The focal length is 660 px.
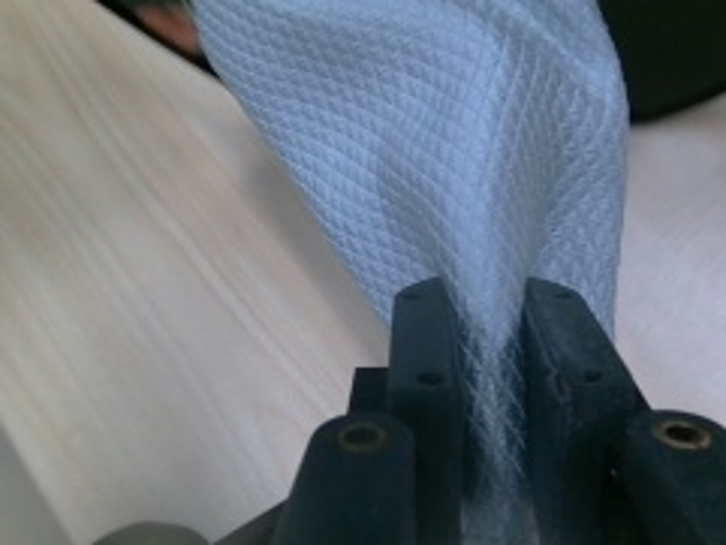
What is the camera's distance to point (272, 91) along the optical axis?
0.381 feet

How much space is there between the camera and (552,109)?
10.2 cm

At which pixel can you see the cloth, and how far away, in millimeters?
[435,130], 99 millimeters

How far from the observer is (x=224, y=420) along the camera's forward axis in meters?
0.20

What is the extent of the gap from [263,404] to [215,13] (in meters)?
0.12

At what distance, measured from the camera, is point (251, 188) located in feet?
0.69

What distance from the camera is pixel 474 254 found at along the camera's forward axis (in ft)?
0.31

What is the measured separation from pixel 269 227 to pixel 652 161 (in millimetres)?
113

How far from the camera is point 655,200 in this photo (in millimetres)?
173

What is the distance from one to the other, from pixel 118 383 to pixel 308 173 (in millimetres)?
124

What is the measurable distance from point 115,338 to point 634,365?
156 mm

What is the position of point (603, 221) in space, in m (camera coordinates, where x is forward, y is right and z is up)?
(0.112, 0.043, 0.009)

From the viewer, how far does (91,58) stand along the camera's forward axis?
9.30 inches

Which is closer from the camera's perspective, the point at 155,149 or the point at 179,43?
the point at 179,43

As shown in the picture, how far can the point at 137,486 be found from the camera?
0.20 metres

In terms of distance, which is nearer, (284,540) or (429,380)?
(284,540)

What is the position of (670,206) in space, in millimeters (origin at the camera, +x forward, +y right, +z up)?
(172, 84, 18)

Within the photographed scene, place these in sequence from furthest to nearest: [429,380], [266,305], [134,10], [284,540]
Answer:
[266,305], [134,10], [429,380], [284,540]
